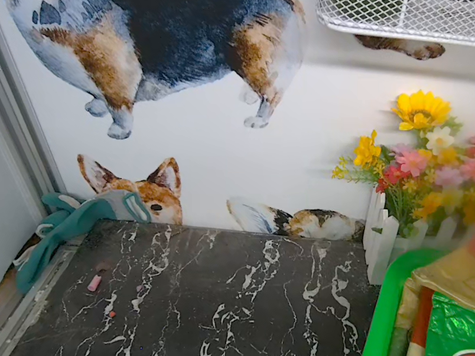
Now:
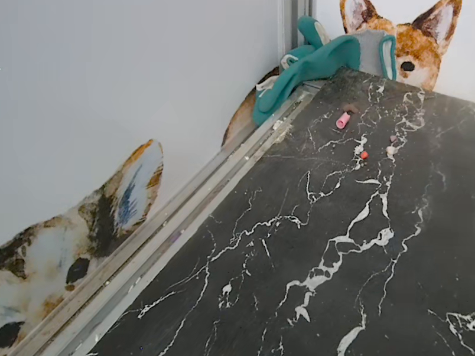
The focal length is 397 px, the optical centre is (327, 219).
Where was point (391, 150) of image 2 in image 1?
[137, 301]
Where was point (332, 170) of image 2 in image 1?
[83, 339]
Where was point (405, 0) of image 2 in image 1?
[136, 166]
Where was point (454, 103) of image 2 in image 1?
[195, 235]
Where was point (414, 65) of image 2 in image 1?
[161, 206]
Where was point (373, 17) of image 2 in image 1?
[114, 178]
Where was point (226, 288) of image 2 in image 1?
out of view
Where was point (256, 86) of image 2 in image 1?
[14, 262]
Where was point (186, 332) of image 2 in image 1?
out of view
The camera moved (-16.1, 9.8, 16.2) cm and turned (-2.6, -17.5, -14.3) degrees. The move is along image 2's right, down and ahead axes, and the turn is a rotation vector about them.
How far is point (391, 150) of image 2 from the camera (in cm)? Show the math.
Match in image 1: (137, 301)
Lens distortion: small, but non-square pixels can throw off triangulation
Estimated depth ≈ 40.5 cm
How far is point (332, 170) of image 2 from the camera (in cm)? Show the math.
Match in image 1: (83, 339)
Lens distortion: small, but non-square pixels can throw off triangulation
Estimated depth ≈ 38.2 cm
